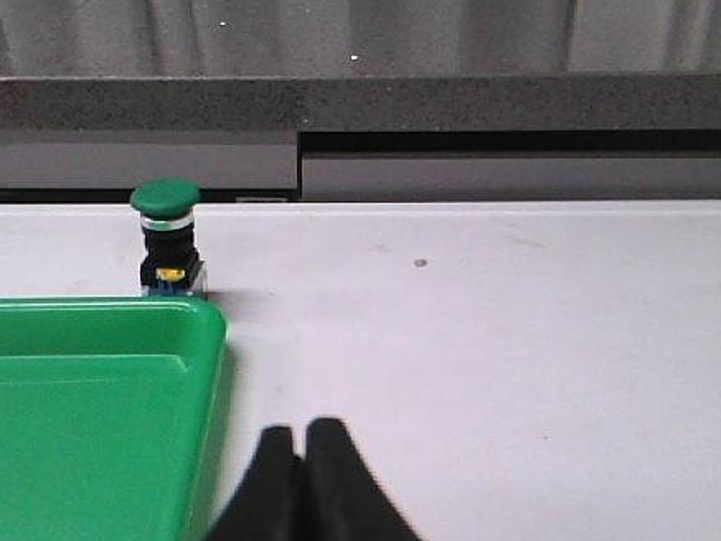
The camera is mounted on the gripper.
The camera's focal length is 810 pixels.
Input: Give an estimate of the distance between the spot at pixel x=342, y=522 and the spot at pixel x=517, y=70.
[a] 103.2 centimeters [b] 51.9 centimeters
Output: b
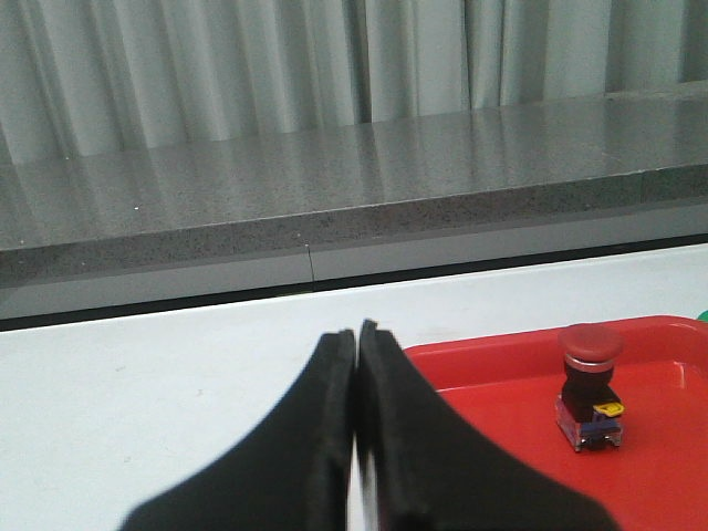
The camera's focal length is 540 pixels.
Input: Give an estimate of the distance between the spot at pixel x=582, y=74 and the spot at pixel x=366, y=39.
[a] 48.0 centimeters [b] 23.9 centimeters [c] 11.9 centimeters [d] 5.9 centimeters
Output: a
